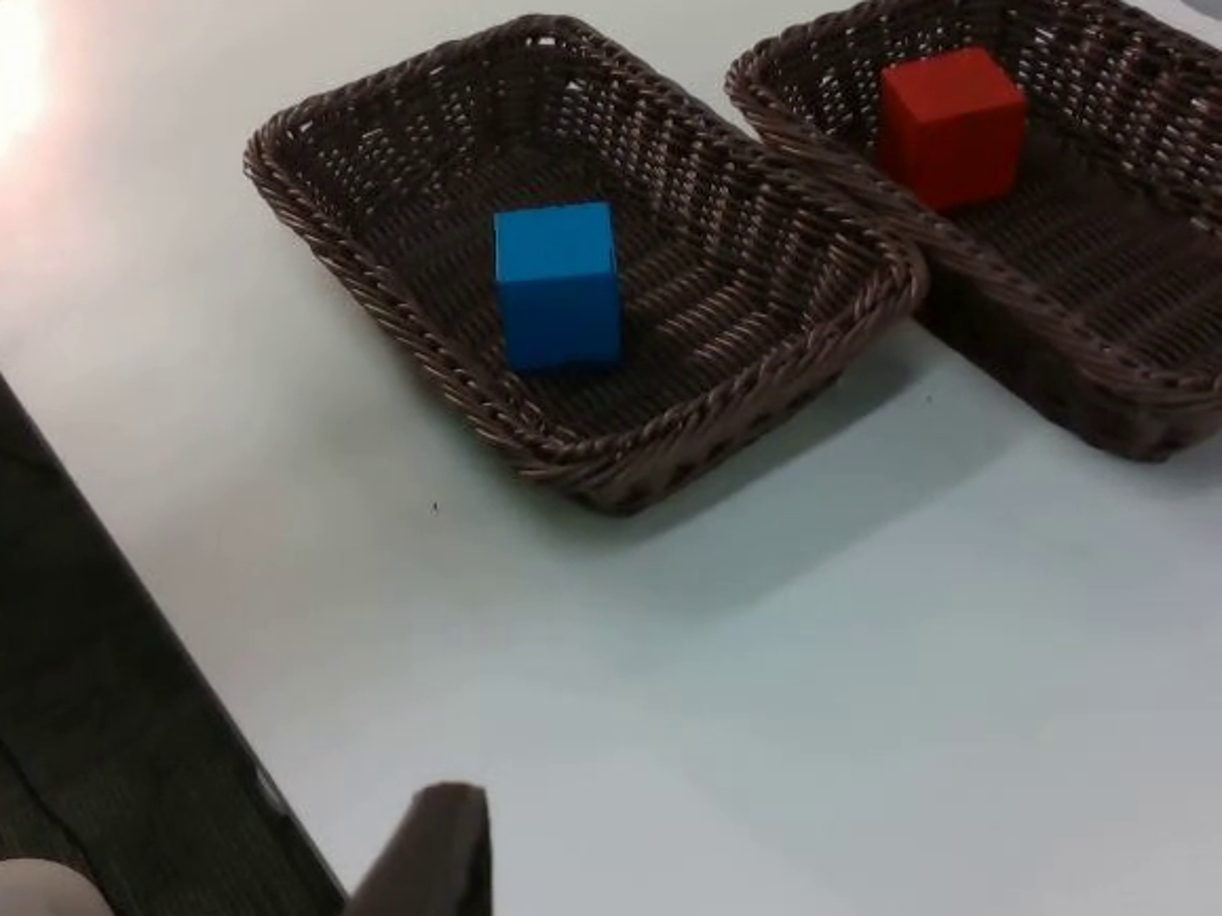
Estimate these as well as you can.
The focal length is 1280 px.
Operator: How wide must the gripper open to fit around the red cube at pixel column 952, row 125 in mm?
Robot: Roughly 62mm
Operator: How far from the camera would you say the red cube at pixel column 952, row 125 is in mm?
Robot: Roughly 571mm
Operator: Verify: width of the blue cube at pixel column 558, row 288 > 31mm?
Robot: Yep
